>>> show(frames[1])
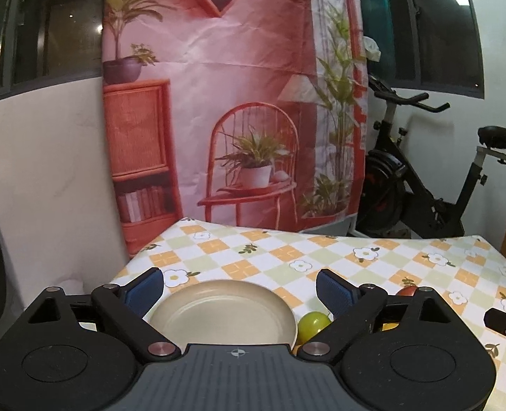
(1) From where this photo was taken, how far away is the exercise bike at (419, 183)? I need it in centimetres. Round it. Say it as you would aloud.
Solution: One hundred nineteen centimetres.
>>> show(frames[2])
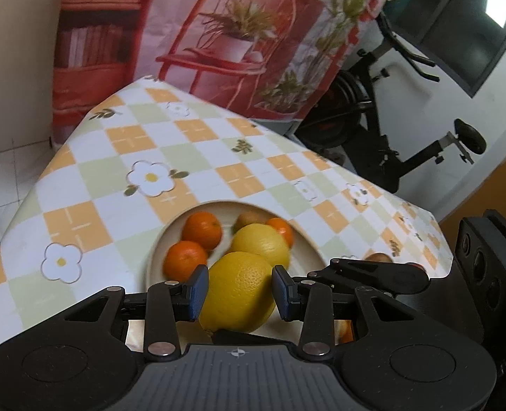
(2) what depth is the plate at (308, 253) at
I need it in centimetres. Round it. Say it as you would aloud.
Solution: Twenty-nine centimetres.
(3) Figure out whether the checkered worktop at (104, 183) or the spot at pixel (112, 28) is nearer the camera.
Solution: The checkered worktop at (104, 183).
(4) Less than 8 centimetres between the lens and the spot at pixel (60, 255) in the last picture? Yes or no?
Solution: No.
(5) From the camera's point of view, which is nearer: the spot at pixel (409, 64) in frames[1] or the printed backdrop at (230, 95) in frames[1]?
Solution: The printed backdrop at (230, 95) in frames[1].
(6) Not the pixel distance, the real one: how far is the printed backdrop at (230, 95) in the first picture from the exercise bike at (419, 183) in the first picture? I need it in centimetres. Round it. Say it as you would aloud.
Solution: One hundred five centimetres.
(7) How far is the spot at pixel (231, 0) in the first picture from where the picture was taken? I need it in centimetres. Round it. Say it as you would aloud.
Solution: Seventy-five centimetres.
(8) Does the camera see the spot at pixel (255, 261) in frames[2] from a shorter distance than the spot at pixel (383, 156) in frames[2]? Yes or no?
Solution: Yes.
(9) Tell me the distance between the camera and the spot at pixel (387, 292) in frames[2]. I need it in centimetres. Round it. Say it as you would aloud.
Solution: Seventeen centimetres.
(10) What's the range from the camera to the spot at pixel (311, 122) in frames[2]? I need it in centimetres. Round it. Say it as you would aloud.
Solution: One hundred forty-eight centimetres.
